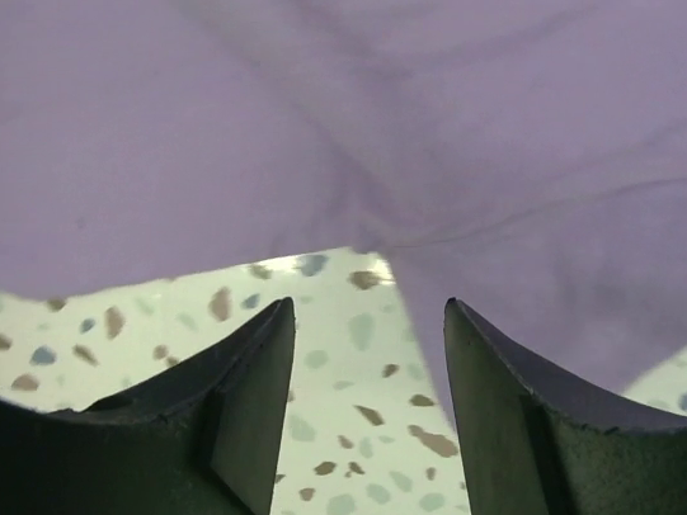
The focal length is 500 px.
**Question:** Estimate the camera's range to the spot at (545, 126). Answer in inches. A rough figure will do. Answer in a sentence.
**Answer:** I'd say 9 inches.

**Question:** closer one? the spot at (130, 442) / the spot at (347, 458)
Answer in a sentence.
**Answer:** It looks like the spot at (130, 442) is nearer.

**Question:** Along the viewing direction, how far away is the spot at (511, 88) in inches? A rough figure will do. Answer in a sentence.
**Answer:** It's roughly 9 inches from the lens.

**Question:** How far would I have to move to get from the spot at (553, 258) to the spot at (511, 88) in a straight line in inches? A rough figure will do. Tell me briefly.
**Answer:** Just about 3 inches.

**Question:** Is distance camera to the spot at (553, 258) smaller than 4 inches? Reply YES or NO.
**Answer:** NO

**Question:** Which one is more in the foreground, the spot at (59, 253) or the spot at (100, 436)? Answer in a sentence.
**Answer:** That would be the spot at (100, 436).

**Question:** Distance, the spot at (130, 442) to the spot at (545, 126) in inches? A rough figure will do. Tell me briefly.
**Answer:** Close to 9 inches.

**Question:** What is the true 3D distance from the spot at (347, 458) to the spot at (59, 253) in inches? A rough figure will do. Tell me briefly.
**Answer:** Around 8 inches.

